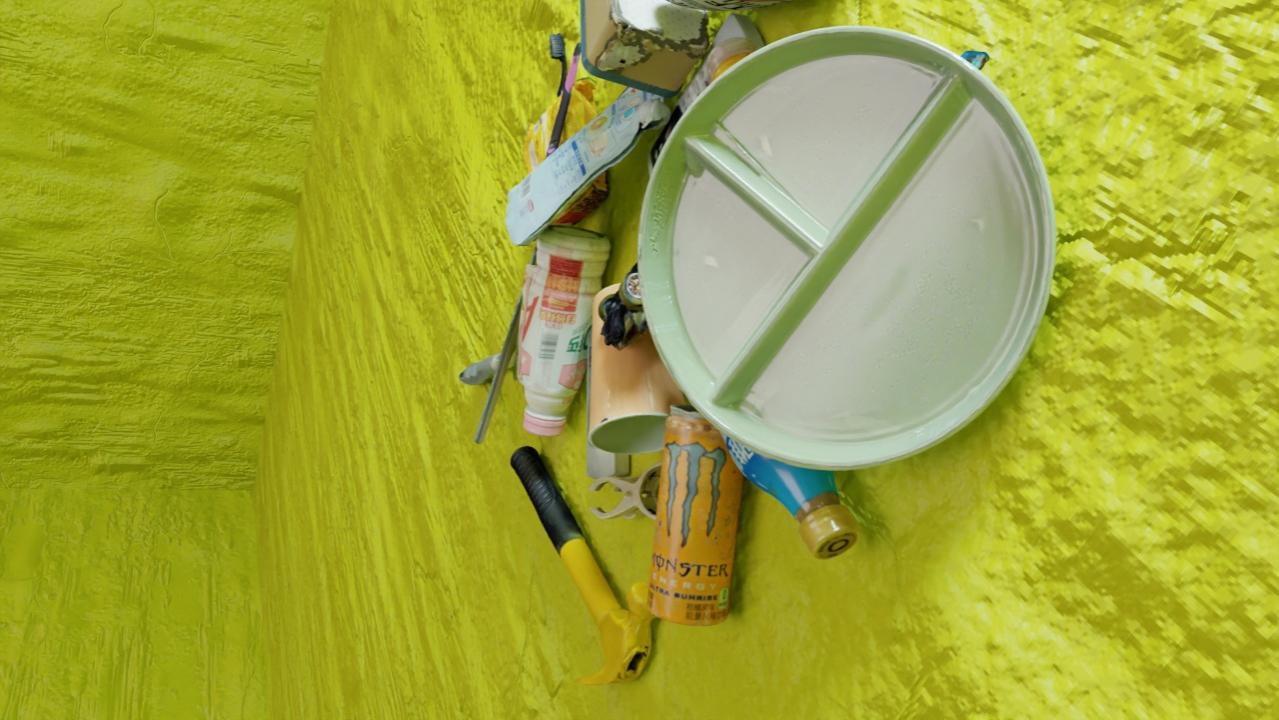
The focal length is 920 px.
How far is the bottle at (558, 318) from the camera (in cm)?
86.5
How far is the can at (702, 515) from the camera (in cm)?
63.8
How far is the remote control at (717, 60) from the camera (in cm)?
70.6
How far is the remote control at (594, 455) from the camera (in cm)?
81.5
